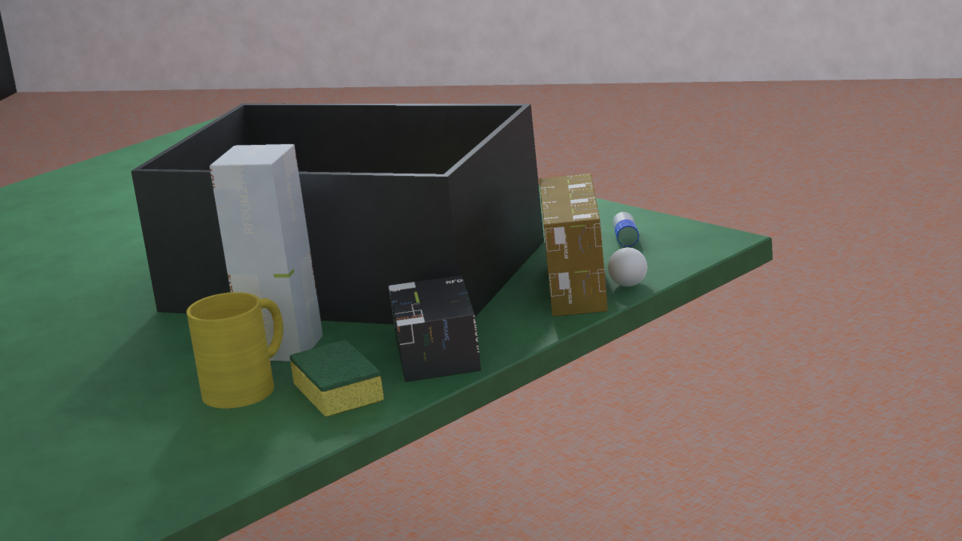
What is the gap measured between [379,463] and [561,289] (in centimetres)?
137.9

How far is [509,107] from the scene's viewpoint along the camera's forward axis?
6.607 ft

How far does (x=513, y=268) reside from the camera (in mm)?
1977

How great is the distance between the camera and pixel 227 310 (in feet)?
5.767

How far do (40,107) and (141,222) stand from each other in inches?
161.77

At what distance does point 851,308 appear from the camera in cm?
358.1

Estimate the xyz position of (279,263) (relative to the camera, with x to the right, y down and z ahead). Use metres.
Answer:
(-0.206, -0.007, 1.772)

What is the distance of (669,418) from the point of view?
3200 mm

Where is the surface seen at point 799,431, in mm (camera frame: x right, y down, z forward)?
(566, 287, 3096)

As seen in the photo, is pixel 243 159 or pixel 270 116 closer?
pixel 243 159

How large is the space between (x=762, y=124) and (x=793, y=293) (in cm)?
124.2

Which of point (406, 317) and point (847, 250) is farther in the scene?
point (847, 250)

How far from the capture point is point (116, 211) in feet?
7.723

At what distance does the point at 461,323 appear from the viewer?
1.719 metres

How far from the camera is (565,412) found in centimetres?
326.6

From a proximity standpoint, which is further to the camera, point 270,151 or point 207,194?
point 207,194

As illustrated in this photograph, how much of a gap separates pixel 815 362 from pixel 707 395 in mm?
242

